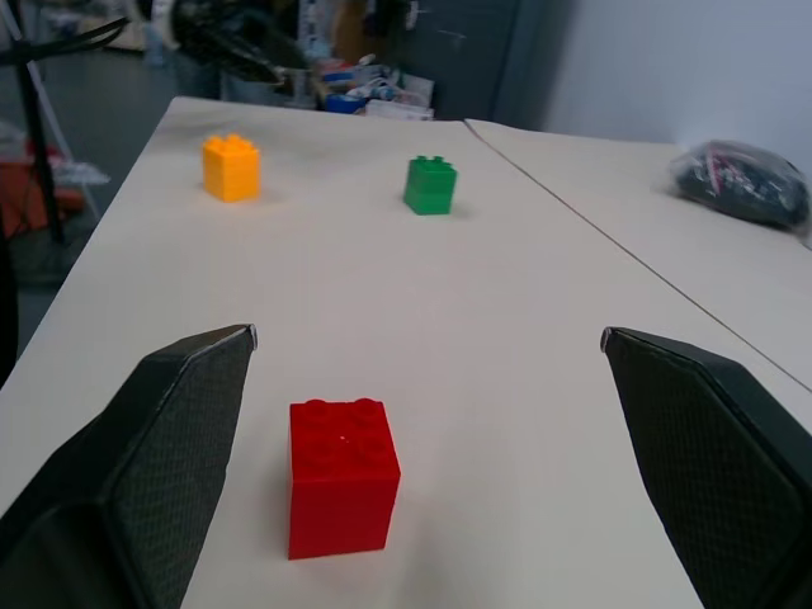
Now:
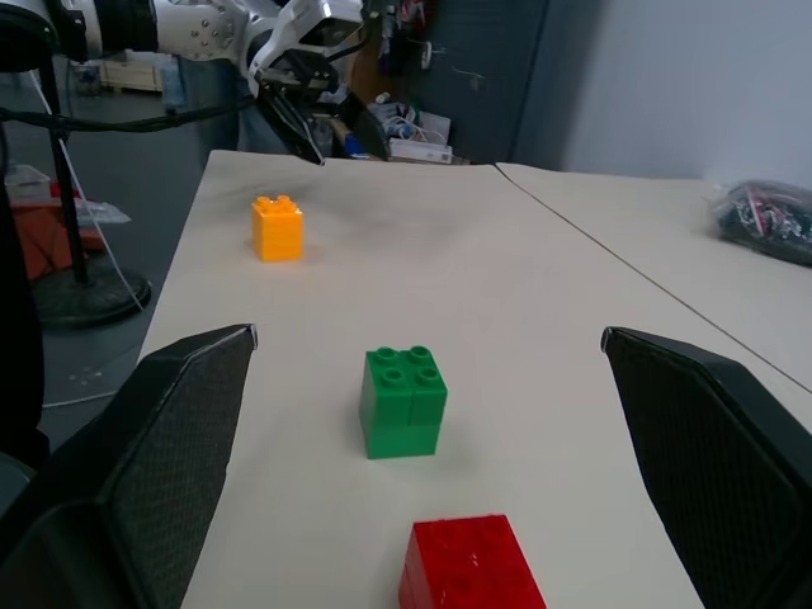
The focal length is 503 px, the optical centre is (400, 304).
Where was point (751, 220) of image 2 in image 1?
[707, 177]
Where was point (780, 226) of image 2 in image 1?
[735, 184]
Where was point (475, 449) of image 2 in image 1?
[392, 362]
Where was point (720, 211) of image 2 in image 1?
[678, 168]
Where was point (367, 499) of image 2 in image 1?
[279, 398]
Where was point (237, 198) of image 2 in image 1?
[195, 140]
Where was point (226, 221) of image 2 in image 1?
[181, 160]
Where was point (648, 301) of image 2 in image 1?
[593, 246]
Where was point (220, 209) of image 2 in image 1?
[175, 150]
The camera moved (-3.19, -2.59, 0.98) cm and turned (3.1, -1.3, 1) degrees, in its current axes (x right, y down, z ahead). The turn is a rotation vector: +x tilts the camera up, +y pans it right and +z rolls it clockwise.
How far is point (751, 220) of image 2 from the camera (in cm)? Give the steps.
Same point in image 1: (707, 177)
Lens distortion: small
With the camera's turn undone = (707, 177) rotated by (-3.1, 1.3, -1) degrees = (717, 199)
Disparity in x = 717 - 751 = -34 px
Pixels from centre = 717 - 400 = 317 px
Depth = (focal length * move right - pixels from centre * move ahead) / disparity = (503 * (-3.19) - 317 * 0.98) / (-34) = (-1604.57 - 310.66) / (-34) = -1915.23 / (-34) = 56.3 cm
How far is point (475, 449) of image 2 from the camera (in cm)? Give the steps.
Same point in image 1: (392, 362)
Lens distortion: small
With the camera's turn undone = (392, 362) rotated by (-3.1, 1.3, -1) degrees = (405, 390)
Disparity in x = 405 - 475 = -70 px
Pixels from centre = 405 - 400 = 5 px
Depth = (focal length * move right - pixels from centre * move ahead) / disparity = (503 * (-3.19) - 5 * 0.98) / (-70) = (-1604.57 - 4.9) / (-70) = -1609.47 / (-70) = 23.0 cm
